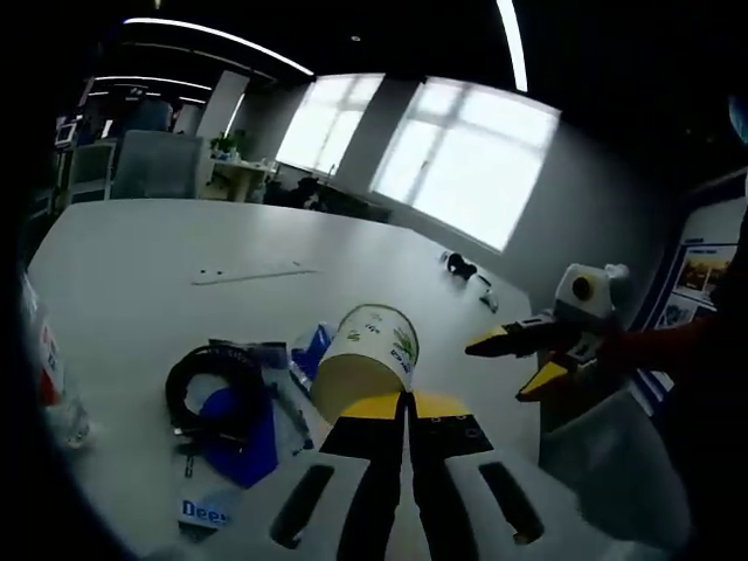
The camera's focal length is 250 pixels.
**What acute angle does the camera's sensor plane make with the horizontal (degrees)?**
Approximately 70°

